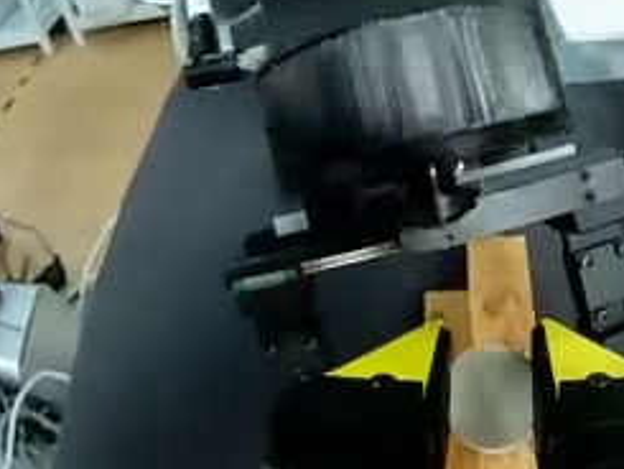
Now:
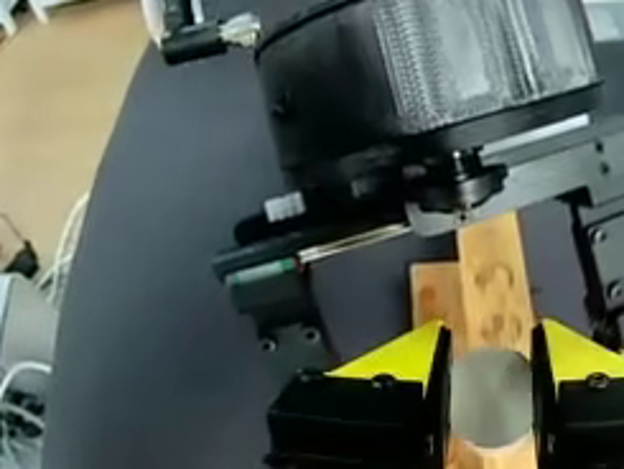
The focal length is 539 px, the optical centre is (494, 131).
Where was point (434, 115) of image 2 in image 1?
[395, 137]
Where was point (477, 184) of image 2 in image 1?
[450, 201]
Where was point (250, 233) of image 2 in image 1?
[259, 246]
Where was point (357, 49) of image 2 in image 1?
[333, 77]
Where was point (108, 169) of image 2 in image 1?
[137, 188]
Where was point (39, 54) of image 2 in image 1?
[75, 76]
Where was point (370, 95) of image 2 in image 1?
[342, 118]
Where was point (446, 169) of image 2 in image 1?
[424, 187]
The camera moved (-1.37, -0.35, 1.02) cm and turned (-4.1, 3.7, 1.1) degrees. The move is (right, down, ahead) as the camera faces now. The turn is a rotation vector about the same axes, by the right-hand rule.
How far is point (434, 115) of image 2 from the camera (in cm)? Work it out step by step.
In image 1: (395, 137)
Lens distortion: small
With the camera's turn undone = (395, 137) rotated by (4.1, -3.7, -1.1) degrees = (358, 100)
Parallax in x = 358 − 434 = -76 px
Pixels from centre = 358 − 494 = -136 px
Depth = (focal length × move right − pixels from centre × move ahead) / parallax = (539 × (-1.37) − (-136) × 1.02) / (-76) = (-738.43 − (-138.72)) / (-76) = -599.71 / (-76) = 7.9 cm
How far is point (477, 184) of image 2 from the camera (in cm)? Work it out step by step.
In image 1: (450, 201)
Lens distortion: small
With the camera's turn undone = (450, 201) rotated by (4.1, -3.7, -1.1) degrees = (416, 164)
Parallax in x = 416 − 477 = -61 px
Pixels from centre = 416 − 494 = -78 px
Depth = (focal length × move right − pixels from centre × move ahead) / parallax = (539 × (-1.37) − (-78) × 1.02) / (-61) = (-738.43 − (-79.56)) / (-61) = -658.87 / (-61) = 10.8 cm
